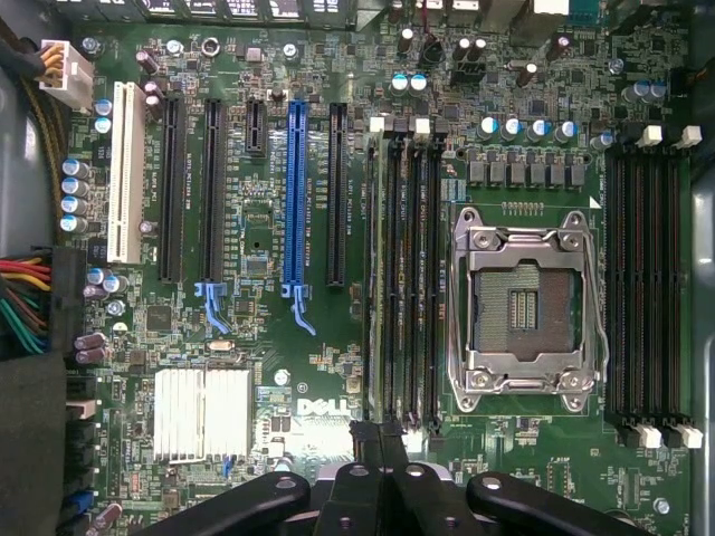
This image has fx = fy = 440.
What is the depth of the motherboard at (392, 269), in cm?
22.4
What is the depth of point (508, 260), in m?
0.219
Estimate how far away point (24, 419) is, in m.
0.168
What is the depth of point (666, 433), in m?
0.211
